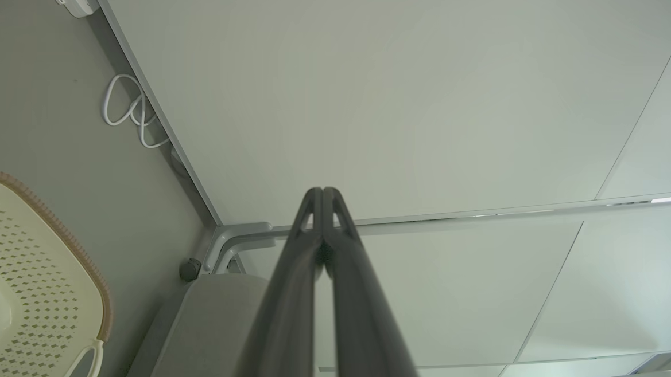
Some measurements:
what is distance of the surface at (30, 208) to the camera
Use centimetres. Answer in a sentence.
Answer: Relative to the camera, the surface at (30, 208) sits at a depth of 31.0 centimetres.
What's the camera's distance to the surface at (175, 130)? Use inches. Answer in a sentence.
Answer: From the viewpoint of this photo, the surface at (175, 130) is 27.4 inches away.
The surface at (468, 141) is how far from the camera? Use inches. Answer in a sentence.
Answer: The z-distance from the camera to the surface at (468, 141) is 28.0 inches.
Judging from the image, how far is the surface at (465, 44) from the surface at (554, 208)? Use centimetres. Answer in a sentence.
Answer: Measured in 3D, the distance from the surface at (465, 44) to the surface at (554, 208) is 59.4 centimetres.
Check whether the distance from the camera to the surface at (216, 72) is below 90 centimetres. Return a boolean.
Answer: true
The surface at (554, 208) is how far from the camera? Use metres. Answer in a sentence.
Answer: The camera sees the surface at (554, 208) at a depth of 0.837 metres.
